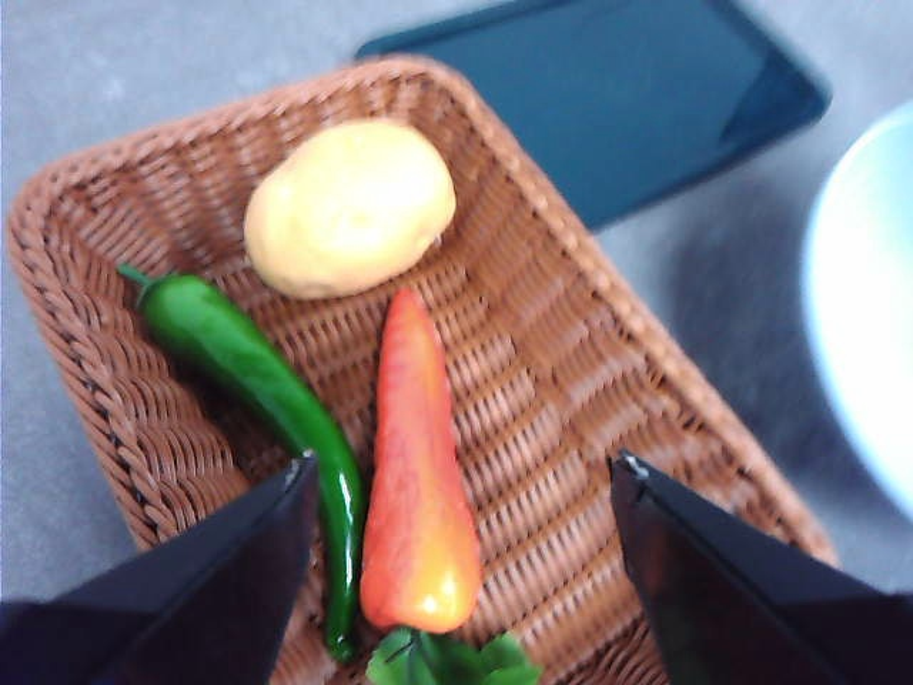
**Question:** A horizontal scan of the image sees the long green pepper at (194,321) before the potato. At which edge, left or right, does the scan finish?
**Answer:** Right

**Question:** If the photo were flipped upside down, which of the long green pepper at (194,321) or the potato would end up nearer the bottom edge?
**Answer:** The potato

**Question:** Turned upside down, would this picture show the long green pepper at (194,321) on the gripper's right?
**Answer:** Yes

